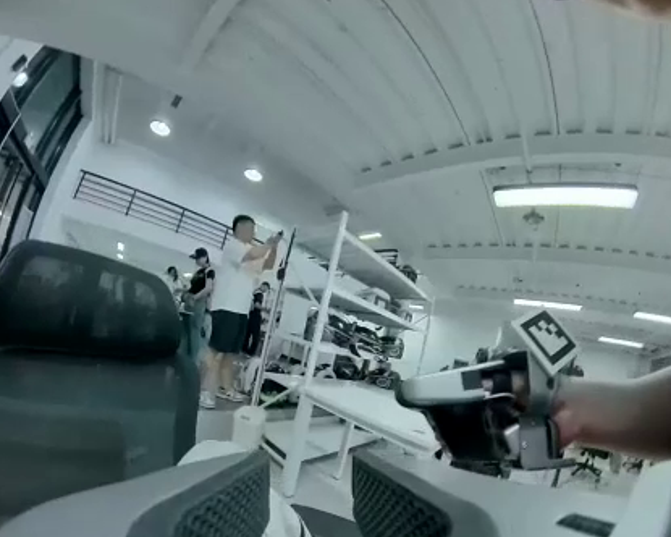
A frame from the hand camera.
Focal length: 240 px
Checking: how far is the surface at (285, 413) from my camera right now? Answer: 2.18 meters
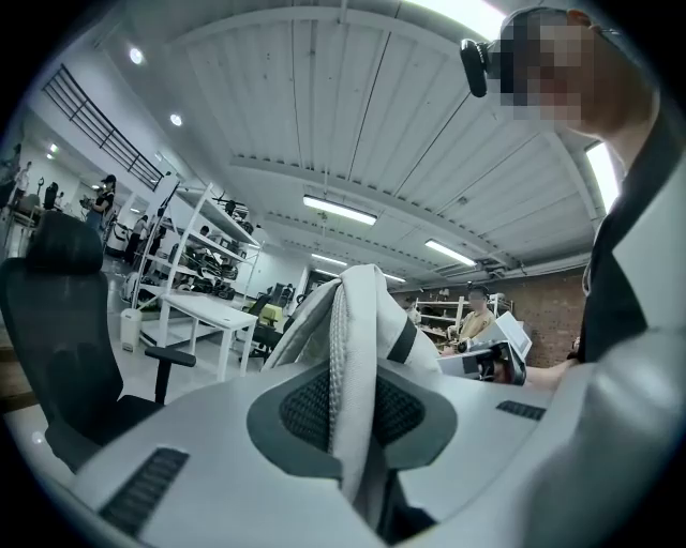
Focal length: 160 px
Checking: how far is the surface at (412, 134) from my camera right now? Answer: 1.30 meters
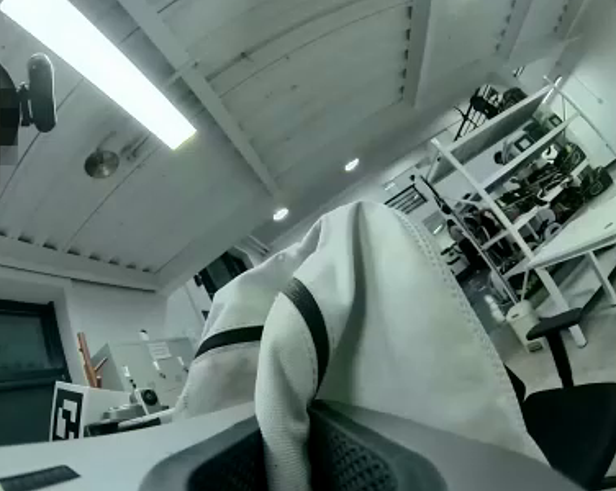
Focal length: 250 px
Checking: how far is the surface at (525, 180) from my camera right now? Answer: 2.05 meters
